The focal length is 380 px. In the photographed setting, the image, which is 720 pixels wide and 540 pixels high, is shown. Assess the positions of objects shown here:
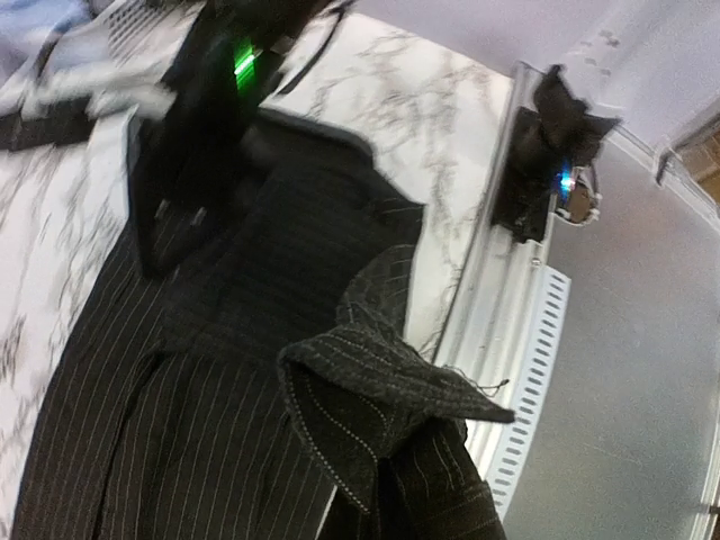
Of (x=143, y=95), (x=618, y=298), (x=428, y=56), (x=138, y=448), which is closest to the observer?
(x=143, y=95)

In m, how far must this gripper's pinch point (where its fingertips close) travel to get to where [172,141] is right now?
0.15

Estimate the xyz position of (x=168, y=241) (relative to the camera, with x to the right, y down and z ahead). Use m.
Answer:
(-0.111, -0.020, 0.191)

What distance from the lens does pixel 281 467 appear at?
0.28 m

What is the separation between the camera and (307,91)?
0.40 metres

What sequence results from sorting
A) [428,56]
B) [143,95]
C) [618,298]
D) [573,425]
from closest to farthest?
[143,95] < [573,425] < [618,298] < [428,56]

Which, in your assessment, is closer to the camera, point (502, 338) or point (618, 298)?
point (502, 338)

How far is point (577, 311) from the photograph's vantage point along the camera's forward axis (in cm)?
38.2

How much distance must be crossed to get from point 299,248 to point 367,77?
248 millimetres

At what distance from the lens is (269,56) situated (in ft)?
0.51

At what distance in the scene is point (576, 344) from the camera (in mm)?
370

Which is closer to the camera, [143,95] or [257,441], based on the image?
[143,95]

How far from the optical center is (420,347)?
1.100 ft

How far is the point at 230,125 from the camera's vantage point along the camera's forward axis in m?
0.17

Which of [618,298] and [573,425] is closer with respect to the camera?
[573,425]

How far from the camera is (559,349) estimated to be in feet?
1.19

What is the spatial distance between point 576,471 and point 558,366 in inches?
4.75

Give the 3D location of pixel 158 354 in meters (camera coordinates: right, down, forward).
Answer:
(-0.172, 0.064, 0.276)

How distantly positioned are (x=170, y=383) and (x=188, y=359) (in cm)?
2.5

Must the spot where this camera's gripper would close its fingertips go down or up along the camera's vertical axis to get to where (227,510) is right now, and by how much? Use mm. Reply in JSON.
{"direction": "down", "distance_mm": 135}

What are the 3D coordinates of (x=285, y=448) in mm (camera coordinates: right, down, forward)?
(-66, 137, 280)

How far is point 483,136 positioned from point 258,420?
39.2cm

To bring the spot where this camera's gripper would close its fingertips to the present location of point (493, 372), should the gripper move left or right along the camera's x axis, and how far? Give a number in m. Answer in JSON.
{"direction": "right", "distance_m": 0.120}

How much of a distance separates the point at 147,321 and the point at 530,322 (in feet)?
1.19

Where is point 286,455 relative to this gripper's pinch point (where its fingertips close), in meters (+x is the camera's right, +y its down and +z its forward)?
(-0.066, 0.090, 0.186)

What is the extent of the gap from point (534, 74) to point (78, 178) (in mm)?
640

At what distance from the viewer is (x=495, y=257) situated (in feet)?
1.25
